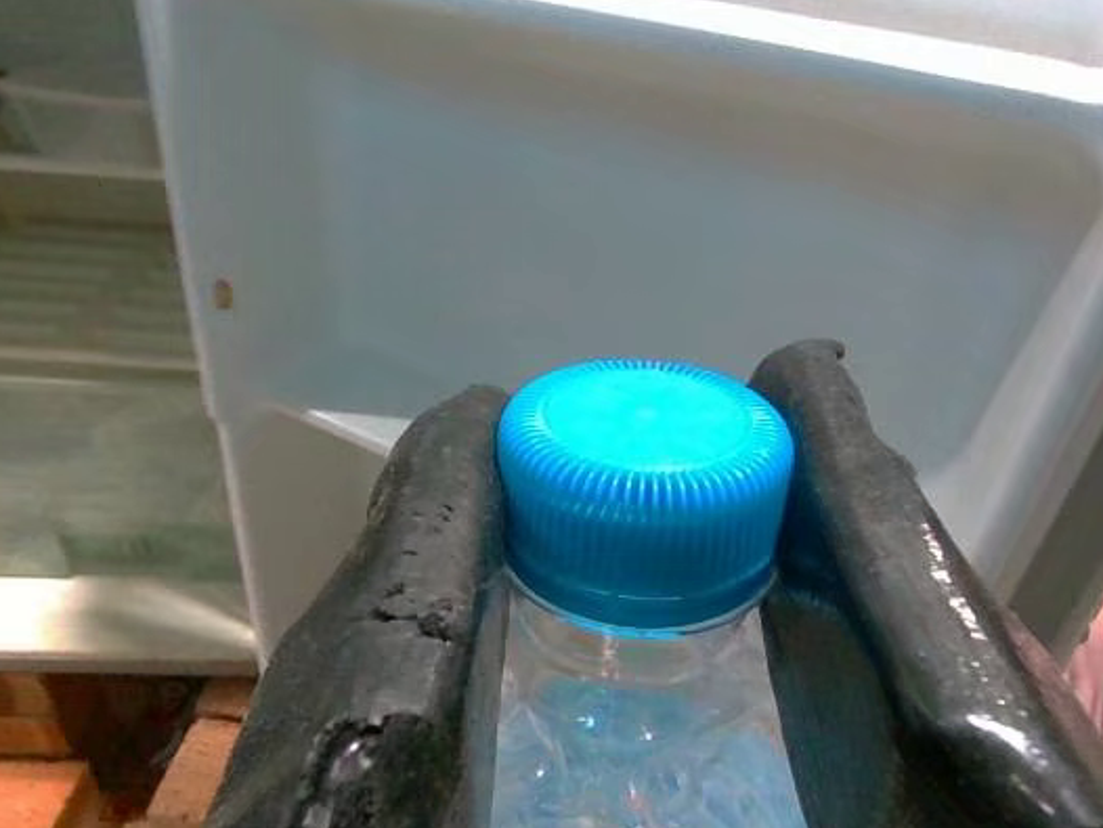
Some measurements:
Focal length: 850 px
width across the blue cap (cm):
2.7
distance camera to the blue cap (cm):
7.4
